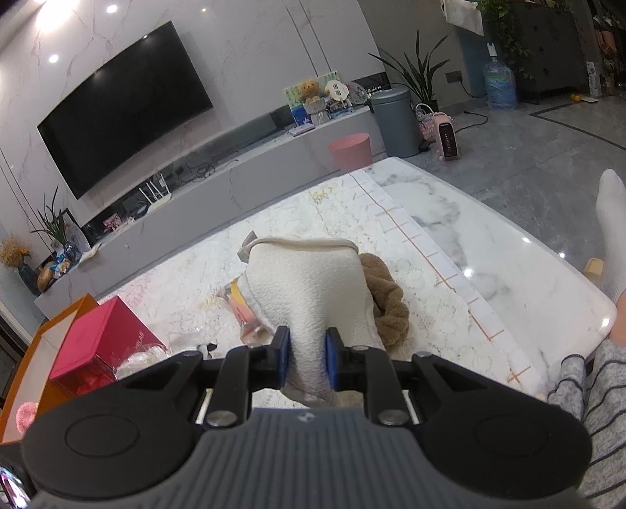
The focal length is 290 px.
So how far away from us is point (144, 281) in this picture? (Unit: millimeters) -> I'd estimate 620 millimeters.
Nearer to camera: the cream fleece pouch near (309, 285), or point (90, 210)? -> Going with the cream fleece pouch near (309, 285).
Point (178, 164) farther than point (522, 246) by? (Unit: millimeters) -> Looks like 1452 millimeters.
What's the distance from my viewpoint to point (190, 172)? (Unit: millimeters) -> Estimated at 1809 millimeters.
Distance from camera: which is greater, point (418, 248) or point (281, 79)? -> That's point (281, 79).
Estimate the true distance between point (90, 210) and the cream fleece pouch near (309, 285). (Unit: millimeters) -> Looks like 2285 millimeters.
